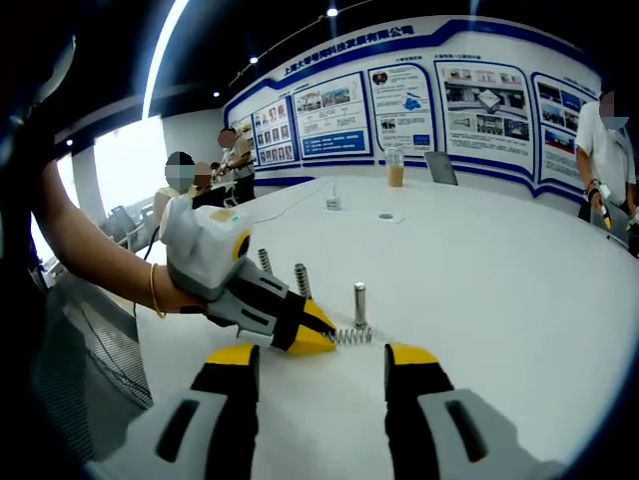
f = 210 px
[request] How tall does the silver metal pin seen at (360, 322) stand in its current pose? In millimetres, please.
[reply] 58
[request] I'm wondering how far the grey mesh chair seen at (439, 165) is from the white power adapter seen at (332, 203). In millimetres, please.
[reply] 874
